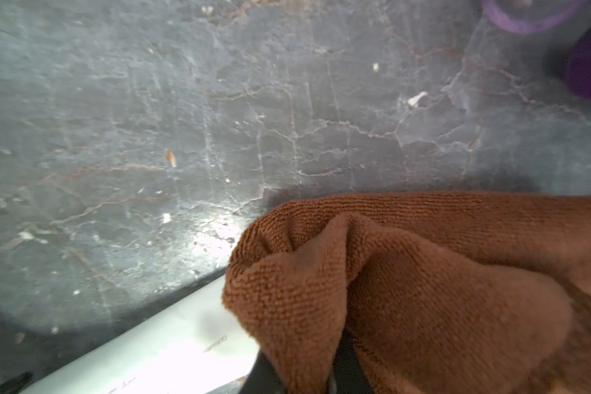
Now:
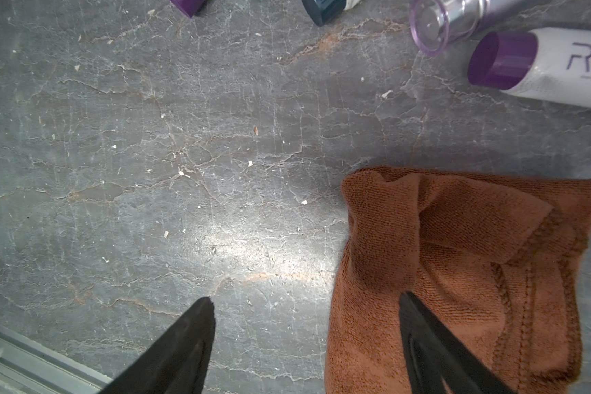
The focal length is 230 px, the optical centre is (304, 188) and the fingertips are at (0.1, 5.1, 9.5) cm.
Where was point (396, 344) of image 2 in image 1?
out of view
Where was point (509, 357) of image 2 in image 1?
out of view
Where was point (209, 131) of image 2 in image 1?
[72, 158]
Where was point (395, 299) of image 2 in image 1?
out of view
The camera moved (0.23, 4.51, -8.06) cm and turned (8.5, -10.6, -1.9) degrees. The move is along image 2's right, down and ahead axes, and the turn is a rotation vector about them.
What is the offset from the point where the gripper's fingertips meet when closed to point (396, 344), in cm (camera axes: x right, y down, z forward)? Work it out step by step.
Same point in image 1: out of view, so can't triangulate
Estimated depth ≈ 13.2 cm
Right of the camera ≈ 5.3 cm
Down from the camera ≈ 8.4 cm
Offset = (right, down, depth) - fingertips = (5.3, 8.4, 13.2) - (0.1, 5.1, 9.5) = (5.2, 3.3, 3.7) cm
Would closing now pinch that exact spot? no
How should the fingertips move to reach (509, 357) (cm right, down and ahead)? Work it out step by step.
Same point in image 1: out of view, so can't triangulate
Estimated depth ≈ 14.4 cm
Right of the camera ≈ 12.9 cm
Down from the camera ≈ 9.9 cm
Offset = (right, down, depth) - fingertips = (12.9, 9.9, 14.4) - (0.1, 5.1, 9.5) = (12.8, 4.8, 4.9) cm
Would closing now pinch that exact spot? no
